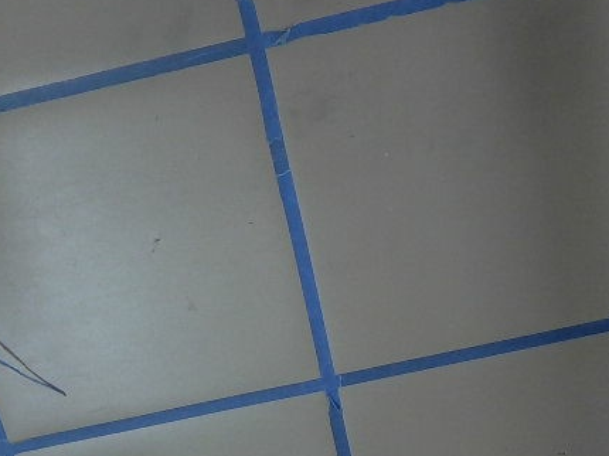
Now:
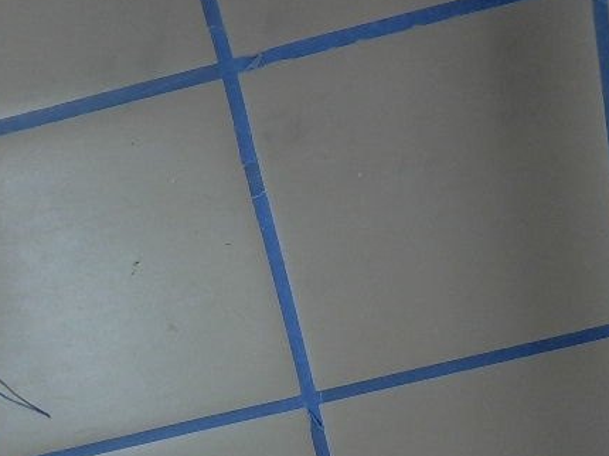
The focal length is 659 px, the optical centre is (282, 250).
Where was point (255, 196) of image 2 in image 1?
[280, 174]
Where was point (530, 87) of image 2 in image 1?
[563, 68]
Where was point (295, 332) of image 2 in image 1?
[316, 314]
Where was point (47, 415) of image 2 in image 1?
[63, 393]
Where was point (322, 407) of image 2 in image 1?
[341, 390]
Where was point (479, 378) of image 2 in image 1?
[501, 365]
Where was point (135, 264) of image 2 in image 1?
[155, 241]
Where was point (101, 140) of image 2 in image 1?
[124, 114]
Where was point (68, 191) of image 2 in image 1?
[90, 166]
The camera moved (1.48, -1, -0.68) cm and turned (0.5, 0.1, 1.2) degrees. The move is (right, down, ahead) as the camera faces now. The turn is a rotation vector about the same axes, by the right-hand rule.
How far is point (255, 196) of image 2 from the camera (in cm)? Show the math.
Match in image 1: (280, 174)
Lens distortion: small
With the camera's turn undone = (280, 174) rotated by (-0.5, -0.1, -1.2) degrees = (277, 180)
Disparity in x = 277 - 255 = 22 px
Pixels from centre = 277 - 282 = -5 px
Depth = (focal length * move right - pixels from centre * move ahead) / disparity = (659 * 1.48 - (-5) * (-0.68)) / 22 = (975.32 - 3.4) / 22 = 971.92 / 22 = 44.2 cm
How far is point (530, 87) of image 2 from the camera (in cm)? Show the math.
Match in image 1: (563, 68)
Lens distortion: small
With the camera's turn undone = (563, 68) rotated by (-0.5, -0.1, -1.2) degrees = (557, 68)
Disparity in x = 557 - 530 = 27 px
Pixels from centre = 557 - 282 = 275 px
Depth = (focal length * move right - pixels from centre * move ahead) / disparity = (659 * 1.48 - 275 * (-0.68)) / 27 = (975.32 - (-187)) / 27 = 1162.32 / 27 = 43.0 cm
